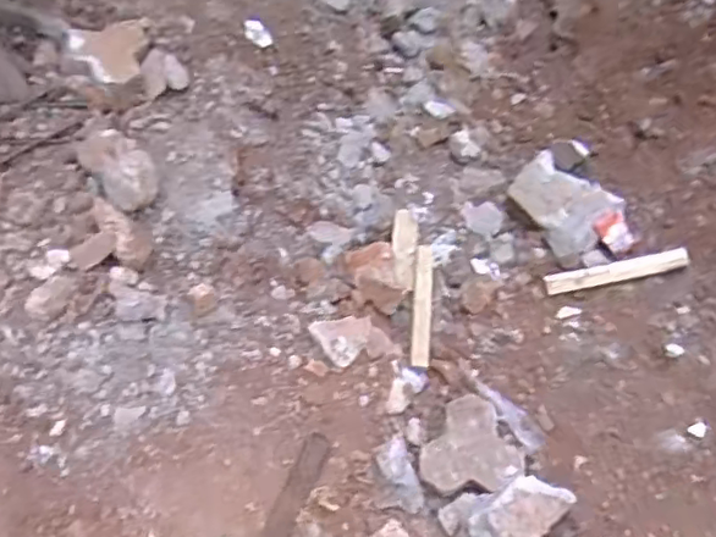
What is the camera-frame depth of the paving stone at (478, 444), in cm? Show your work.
Opposite edges: (418, 458), (525, 459)
Actual size across the line of sight ≈ 20.2 cm
Apparent size = √((525 - 418)² + (459 - 458)²) = 107 px
Focal length ≈ 710 px
Distance from the camera = focal length × actual size / apparent size = 710 × 20.2 / 107 = 134.0 cm
